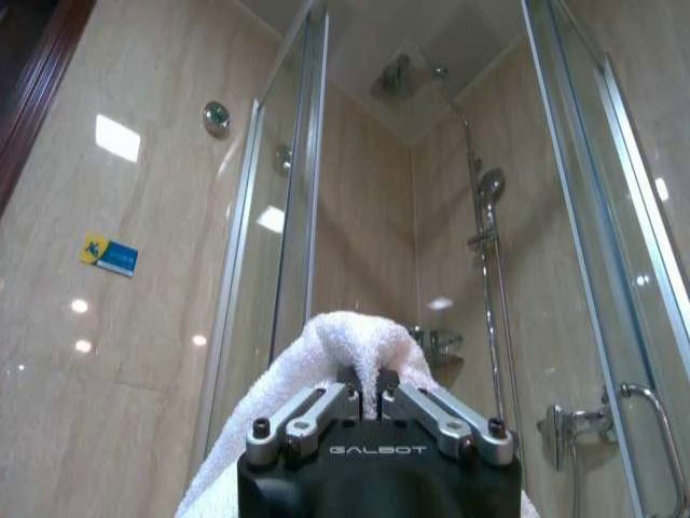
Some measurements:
How far away does the spot at x=453, y=342 sit from the point where this was shot, in meters? Just the number.

1.284

How far away does the spot at x=561, y=125 sit from the point where this was shot, in meters? Just the number.

0.741

How far away does the spot at x=626, y=213 sit from the point where this was shot, in meters? Just the number.

0.882

How far away does the spot at x=409, y=100 sit from the point where this was shot, in meters? Just the number.

1.570

How far away does the spot at x=593, y=153 sit from the point where this was shot, in meters? Just the number.

0.701

How far away does the spot at x=237, y=251 sit from the point where this was shot, in meters? Just the number.

1.059

